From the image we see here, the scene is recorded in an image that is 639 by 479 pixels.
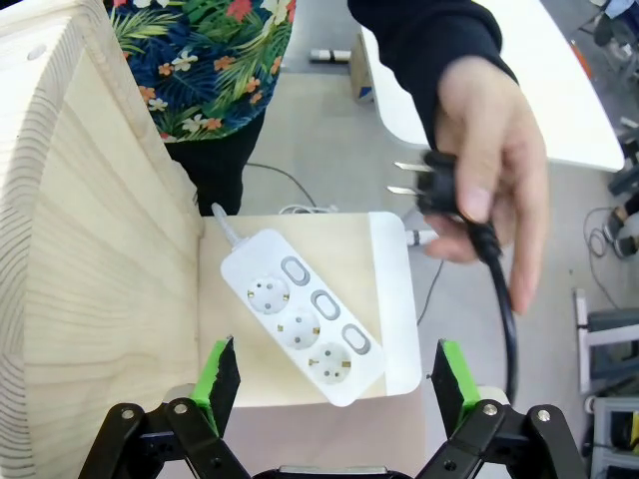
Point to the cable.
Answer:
(501, 295)

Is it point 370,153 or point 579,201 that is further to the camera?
point 579,201

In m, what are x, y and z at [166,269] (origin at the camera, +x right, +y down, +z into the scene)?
(-0.111, 0.016, 0.246)

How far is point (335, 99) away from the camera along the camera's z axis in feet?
5.205

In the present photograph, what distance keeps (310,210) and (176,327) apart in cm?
111.2

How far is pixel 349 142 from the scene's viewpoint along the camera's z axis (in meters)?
1.524

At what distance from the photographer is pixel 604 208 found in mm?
1703

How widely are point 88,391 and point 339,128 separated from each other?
5.086ft

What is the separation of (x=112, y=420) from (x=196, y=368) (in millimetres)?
262

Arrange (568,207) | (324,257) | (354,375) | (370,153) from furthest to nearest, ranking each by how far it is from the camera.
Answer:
(568,207) → (370,153) → (324,257) → (354,375)

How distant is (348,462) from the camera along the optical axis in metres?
0.370

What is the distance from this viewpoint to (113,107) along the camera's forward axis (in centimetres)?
14.6

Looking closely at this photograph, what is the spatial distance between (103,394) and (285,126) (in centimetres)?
150.4

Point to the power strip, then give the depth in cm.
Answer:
[305, 315], 32.1 cm

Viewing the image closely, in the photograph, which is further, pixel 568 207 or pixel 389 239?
pixel 568 207

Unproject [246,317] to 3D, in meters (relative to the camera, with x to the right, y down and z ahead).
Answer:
(-0.074, 0.070, 0.355)

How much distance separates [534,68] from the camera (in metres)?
0.632

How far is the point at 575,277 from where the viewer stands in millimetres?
1526

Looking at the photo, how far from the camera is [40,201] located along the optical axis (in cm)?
9.2
